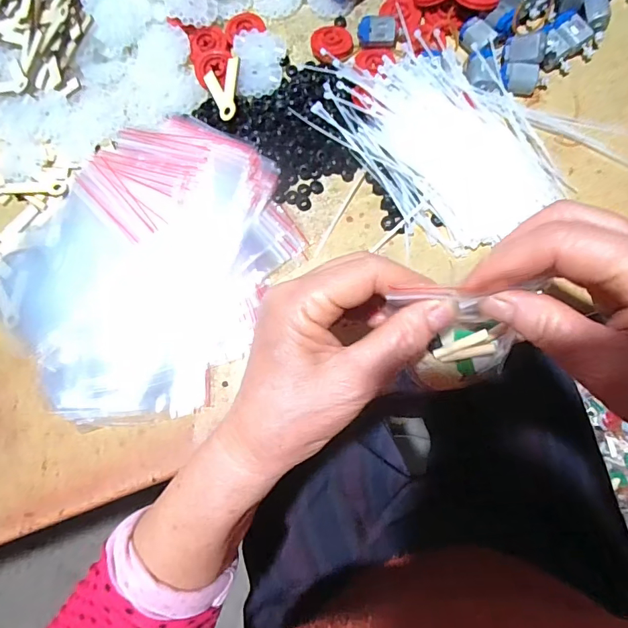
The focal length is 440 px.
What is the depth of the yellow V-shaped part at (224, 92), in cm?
32.8
